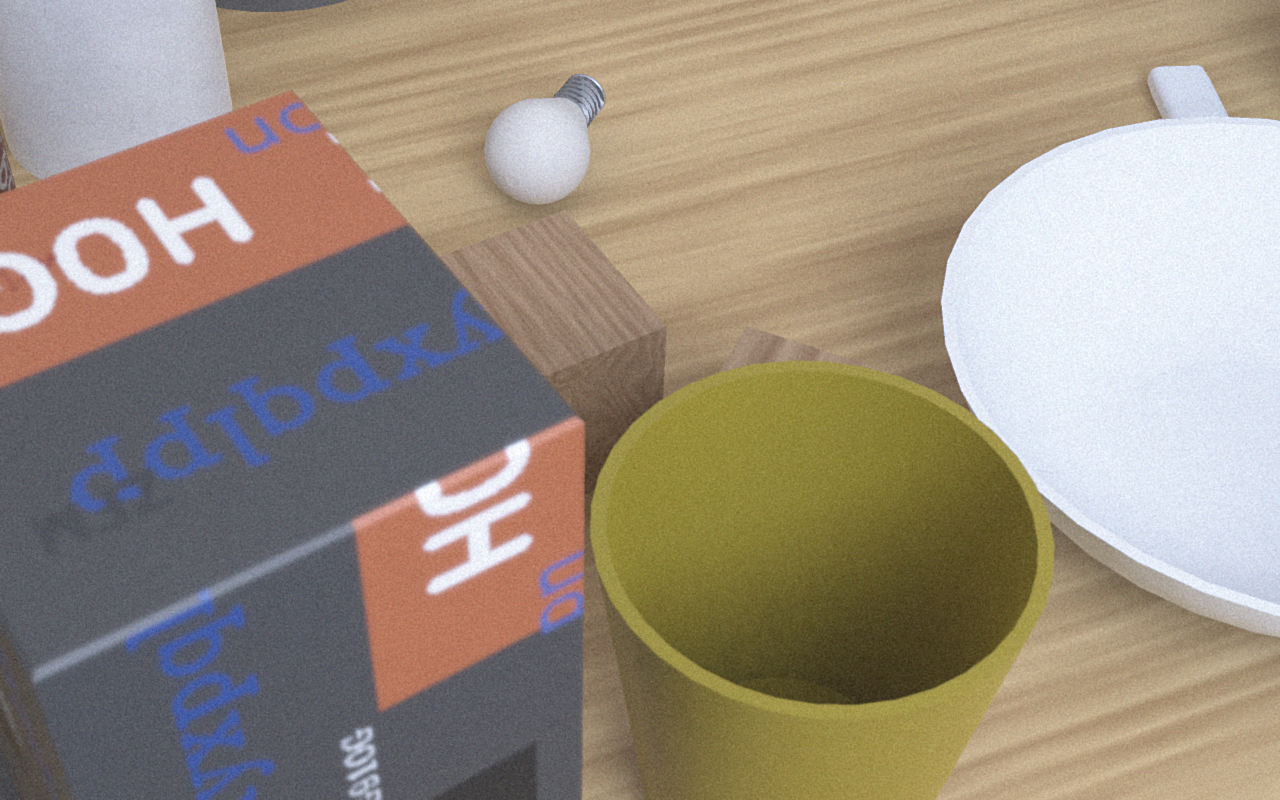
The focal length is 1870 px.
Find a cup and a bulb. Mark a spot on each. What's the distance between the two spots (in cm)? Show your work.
Cup: at (813, 582), depth ≈ 41.3 cm
Bulb: at (544, 142), depth ≈ 52.9 cm
Difference in the image plane ≈ 13.1 cm
Depth difference = 52.9 − 41.3 = 11.6 cm
Distance = √(difference in the image plane² + depth difference²) = √(13.1² + 11.6²) = 17.5 cm
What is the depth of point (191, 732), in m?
0.219
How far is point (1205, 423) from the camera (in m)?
0.492
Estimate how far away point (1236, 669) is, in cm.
44.3
